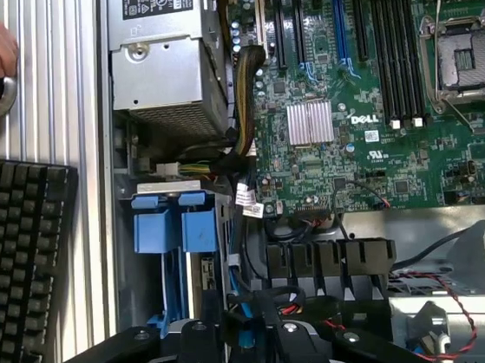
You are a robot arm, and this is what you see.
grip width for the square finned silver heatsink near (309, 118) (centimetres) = 4.2
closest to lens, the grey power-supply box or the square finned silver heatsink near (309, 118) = grey power-supply box
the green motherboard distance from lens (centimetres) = 34.5
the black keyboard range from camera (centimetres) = 37.7
